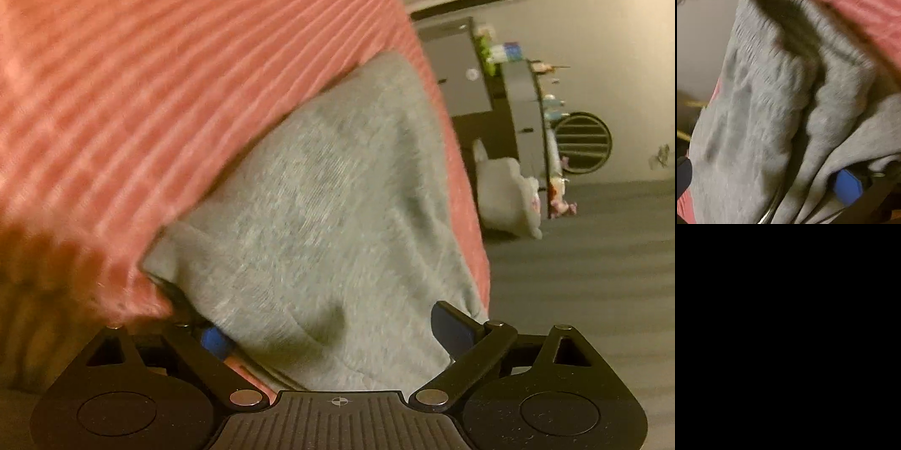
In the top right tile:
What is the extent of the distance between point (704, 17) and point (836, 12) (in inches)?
76.77

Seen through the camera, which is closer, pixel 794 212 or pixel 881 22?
pixel 794 212

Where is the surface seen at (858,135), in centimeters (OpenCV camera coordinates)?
(3.6, 1.2, 12.7)

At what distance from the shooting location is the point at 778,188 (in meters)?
0.14

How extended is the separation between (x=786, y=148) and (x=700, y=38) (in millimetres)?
2122

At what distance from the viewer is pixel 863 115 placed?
0.443 ft

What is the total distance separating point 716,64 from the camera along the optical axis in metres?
2.18

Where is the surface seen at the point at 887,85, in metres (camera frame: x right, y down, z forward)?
(0.058, -0.015, 0.139)

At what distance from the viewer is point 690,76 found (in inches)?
86.65

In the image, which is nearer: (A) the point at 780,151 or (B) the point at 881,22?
(A) the point at 780,151

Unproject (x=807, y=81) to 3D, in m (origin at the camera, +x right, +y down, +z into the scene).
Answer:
(0.010, -0.017, 0.139)

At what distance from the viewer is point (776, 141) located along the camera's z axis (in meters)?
0.14

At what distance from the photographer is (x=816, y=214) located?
13.5 cm

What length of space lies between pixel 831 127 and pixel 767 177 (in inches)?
1.81

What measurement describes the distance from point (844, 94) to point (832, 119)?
0.01 metres

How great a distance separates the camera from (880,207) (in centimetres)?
7.6

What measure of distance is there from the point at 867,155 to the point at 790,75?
5.8 centimetres

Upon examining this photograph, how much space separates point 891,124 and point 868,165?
2.4 cm

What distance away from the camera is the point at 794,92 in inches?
5.35

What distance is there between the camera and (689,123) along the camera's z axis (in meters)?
2.50
